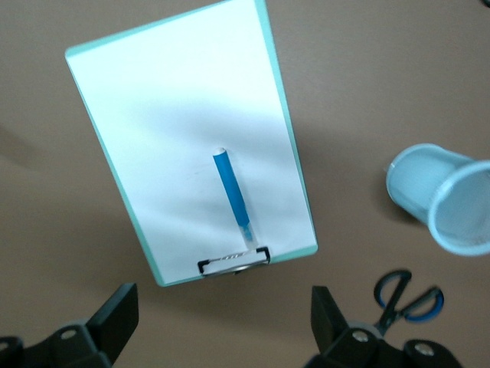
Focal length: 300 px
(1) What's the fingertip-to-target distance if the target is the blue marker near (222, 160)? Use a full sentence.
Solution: The gap between the jaw tips and the blue marker near (222, 160) is about 0.199 m.
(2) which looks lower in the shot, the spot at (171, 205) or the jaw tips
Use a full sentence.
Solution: In the shot, the jaw tips appear lower than the spot at (171, 205).
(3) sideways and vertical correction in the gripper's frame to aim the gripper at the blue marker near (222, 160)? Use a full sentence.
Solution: The sideways and vertical offset from the gripper's axis to the blue marker near (222, 160) is 0.016 m left and 0.067 m up.
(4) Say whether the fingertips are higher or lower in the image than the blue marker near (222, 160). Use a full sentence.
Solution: The fingertips are lower in the image.
